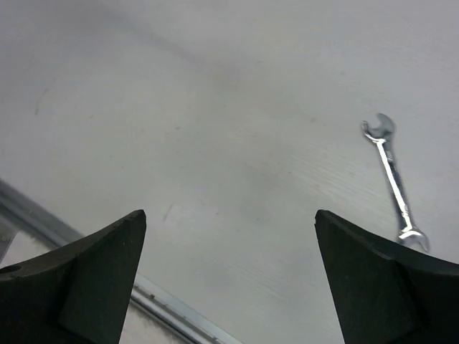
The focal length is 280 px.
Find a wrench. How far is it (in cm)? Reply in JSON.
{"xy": [380, 135], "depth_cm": 31.1}
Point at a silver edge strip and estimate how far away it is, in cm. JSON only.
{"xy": [21, 213], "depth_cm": 40.1}
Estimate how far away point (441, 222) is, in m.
0.290
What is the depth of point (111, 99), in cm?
39.2
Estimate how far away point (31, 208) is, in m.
0.399
